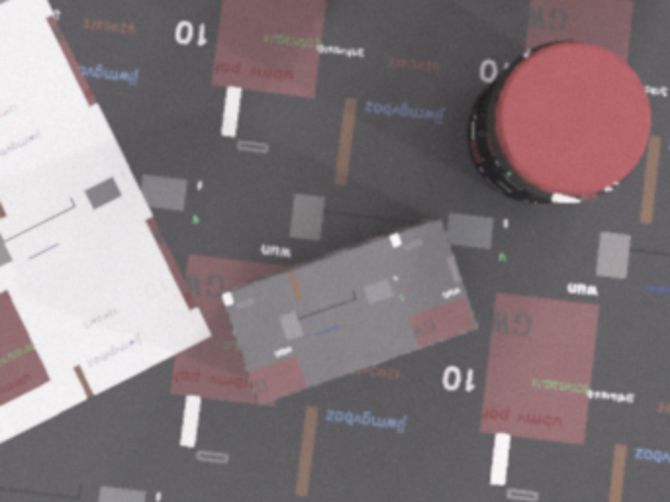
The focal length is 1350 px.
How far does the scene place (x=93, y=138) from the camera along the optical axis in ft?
2.51

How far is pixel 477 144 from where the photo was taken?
70.9 cm

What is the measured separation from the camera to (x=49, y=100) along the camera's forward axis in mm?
766

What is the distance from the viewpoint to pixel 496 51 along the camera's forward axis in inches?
30.04

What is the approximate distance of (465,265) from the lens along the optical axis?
767 millimetres

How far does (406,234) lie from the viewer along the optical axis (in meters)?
0.69
